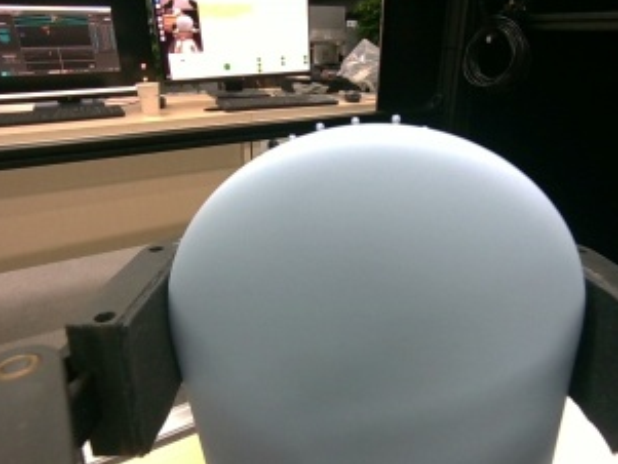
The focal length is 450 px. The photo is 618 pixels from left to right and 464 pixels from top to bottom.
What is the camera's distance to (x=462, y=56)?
3.935 feet

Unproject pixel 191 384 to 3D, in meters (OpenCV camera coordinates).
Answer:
(-0.022, 0.029, 0.085)

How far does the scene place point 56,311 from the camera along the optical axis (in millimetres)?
1806

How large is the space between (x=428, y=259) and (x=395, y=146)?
0.065 feet

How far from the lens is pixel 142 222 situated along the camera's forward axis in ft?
5.052

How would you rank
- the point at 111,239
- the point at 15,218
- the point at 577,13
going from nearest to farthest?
the point at 577,13, the point at 15,218, the point at 111,239

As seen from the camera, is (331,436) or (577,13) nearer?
(331,436)

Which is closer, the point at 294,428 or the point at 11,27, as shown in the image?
the point at 294,428

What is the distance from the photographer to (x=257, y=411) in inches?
2.99

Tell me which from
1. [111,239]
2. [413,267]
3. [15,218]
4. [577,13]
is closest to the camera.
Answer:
[413,267]

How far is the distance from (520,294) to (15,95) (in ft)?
6.140

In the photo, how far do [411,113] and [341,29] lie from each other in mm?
4114

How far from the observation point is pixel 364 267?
0.232ft

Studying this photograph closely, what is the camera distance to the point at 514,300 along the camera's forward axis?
72 mm

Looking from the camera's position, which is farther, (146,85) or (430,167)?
(146,85)

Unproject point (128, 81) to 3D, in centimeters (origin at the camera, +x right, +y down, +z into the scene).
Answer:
(-67.7, -56.6, 168.7)

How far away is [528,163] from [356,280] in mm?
1240

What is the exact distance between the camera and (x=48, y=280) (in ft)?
6.640

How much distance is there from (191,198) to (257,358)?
157.4 centimetres

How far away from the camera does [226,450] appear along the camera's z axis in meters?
0.082

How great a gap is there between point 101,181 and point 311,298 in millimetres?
1517

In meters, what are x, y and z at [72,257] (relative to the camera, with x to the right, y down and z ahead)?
(-0.766, 0.083, 1.469)

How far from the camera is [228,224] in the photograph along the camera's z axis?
0.249ft
